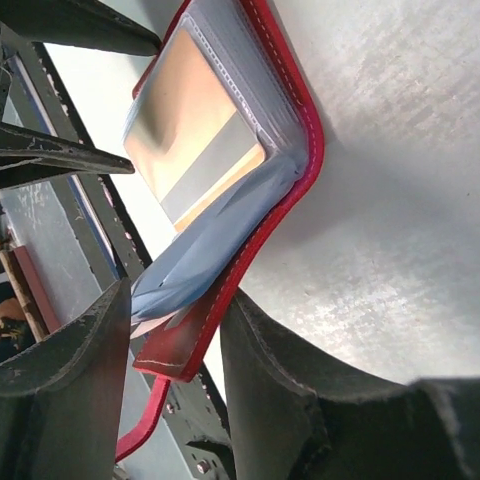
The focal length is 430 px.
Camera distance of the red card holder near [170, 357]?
14.2 cm
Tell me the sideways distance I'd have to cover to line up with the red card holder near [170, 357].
left: 0.1 cm
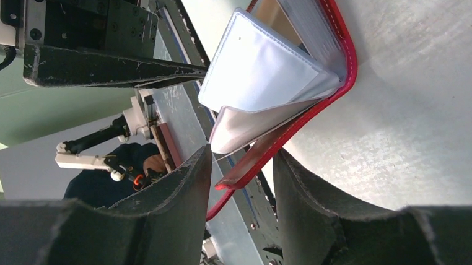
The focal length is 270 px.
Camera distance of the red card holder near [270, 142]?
15.1 cm
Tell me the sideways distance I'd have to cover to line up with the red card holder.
right: 1.6 cm
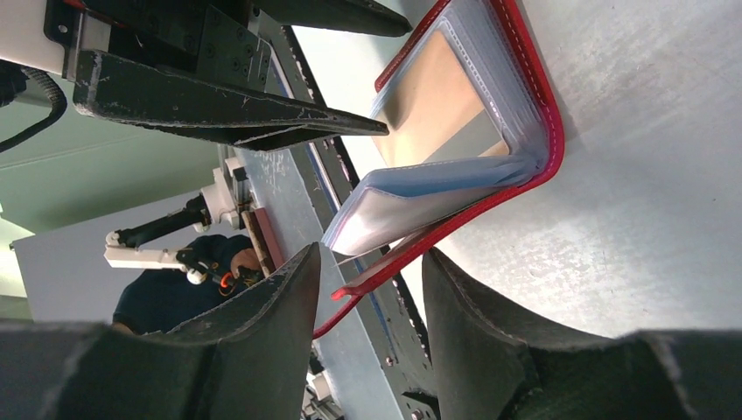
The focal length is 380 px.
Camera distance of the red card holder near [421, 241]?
14.2 cm
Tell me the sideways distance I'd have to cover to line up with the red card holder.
right: 1.9 cm
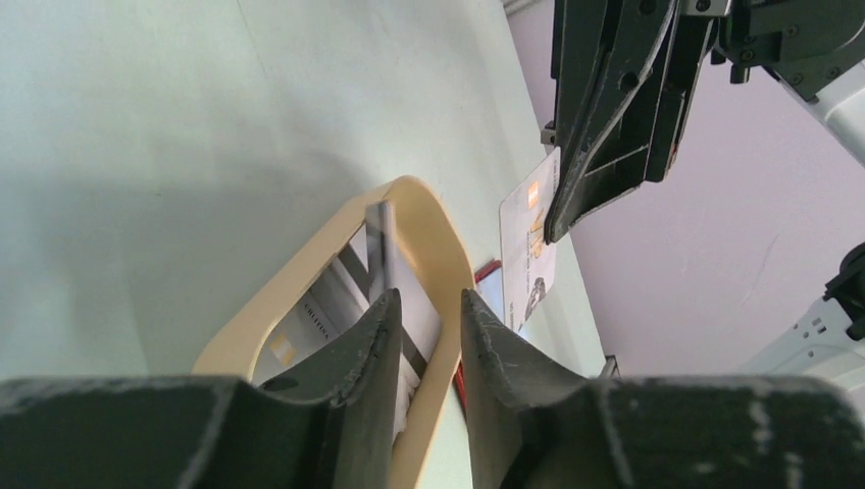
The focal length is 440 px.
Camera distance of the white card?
20.3 cm
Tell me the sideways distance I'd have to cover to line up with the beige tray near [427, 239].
left: 0.3 cm
